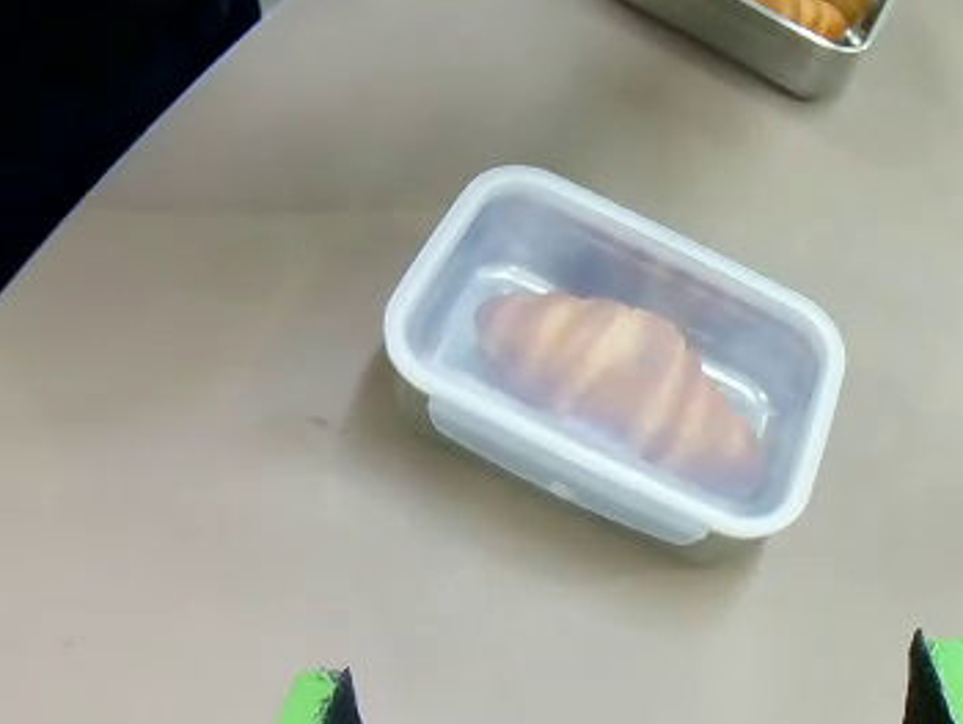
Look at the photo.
At full length, the croissant at (603, 364) measures close to 143 mm.
